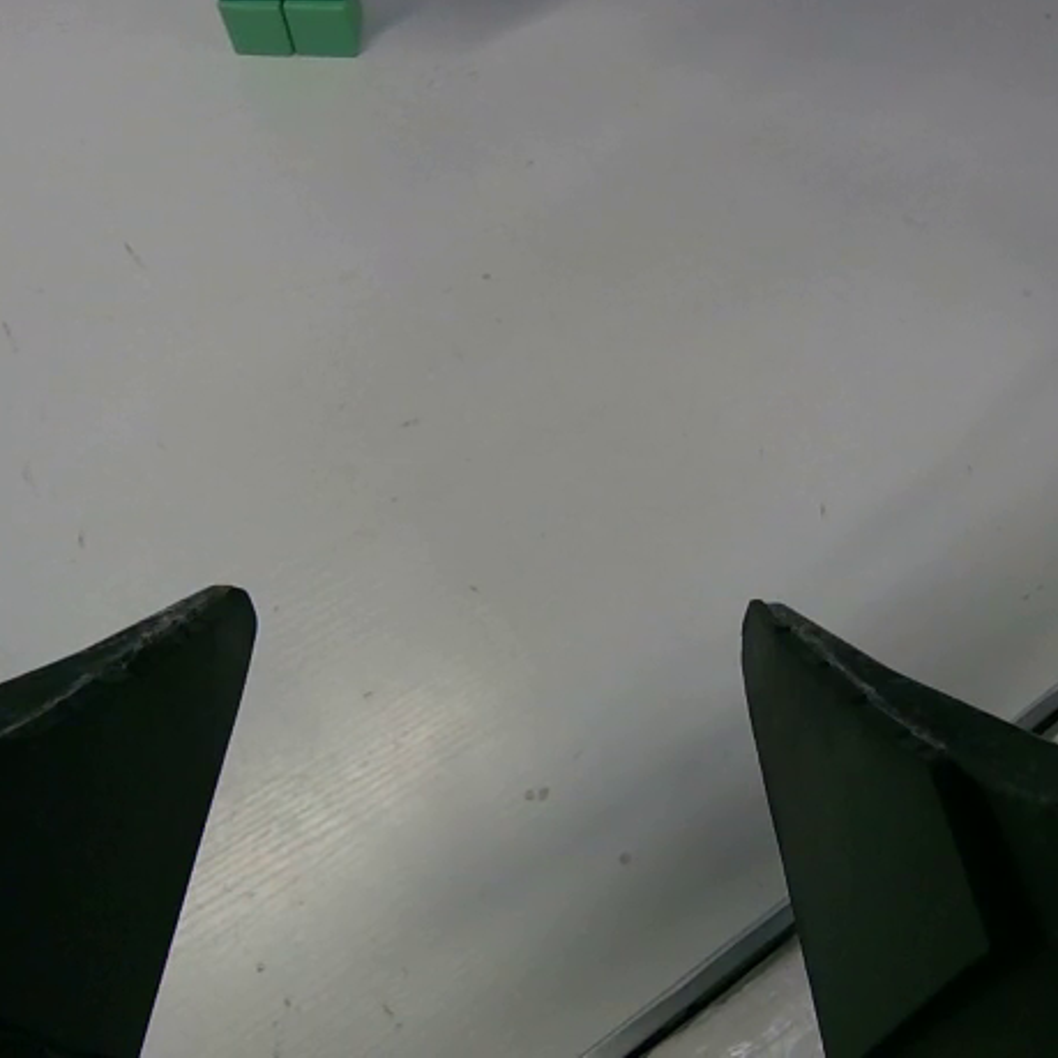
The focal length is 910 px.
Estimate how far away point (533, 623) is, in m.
0.36
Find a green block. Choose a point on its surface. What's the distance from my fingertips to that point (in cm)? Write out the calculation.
Where the fingertips would meet: pixel (490, 614), depth ~ 14.9 cm
Green block: pixel (254, 21), depth ~ 42.0 cm
Ahead = object depth - fingertip depth = 42.0 - 14.9 = 27.1 cm
Right of the fingertips ~ -12.2 cm
Down from the fingertips ~ -24.7 cm
Distance = sqrt(ahead**2 + right**2 + down**2) = sqrt(27.1**2 + (-12.2)**2 + (-24.7)**2) = 38.6 cm
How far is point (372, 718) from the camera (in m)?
0.35
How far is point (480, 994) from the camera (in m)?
0.33
